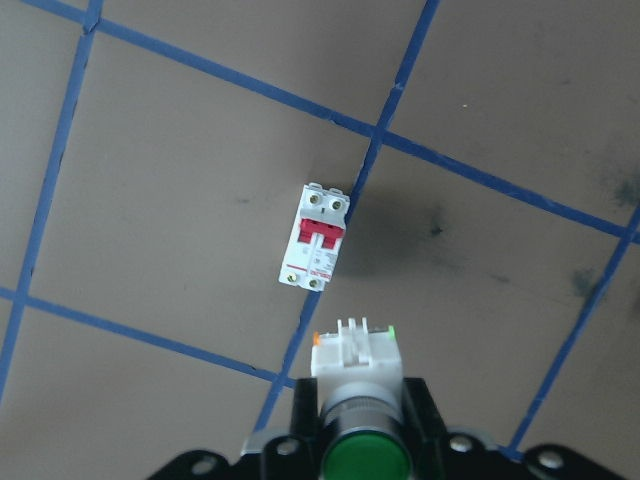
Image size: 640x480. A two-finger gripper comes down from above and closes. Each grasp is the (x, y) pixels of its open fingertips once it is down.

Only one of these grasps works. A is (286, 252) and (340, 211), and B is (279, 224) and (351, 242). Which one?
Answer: B

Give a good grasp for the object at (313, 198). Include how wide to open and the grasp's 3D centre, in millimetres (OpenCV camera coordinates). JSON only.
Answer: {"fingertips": [[279, 224], [350, 243]], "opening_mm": 61, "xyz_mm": [-8, -3, 384]}

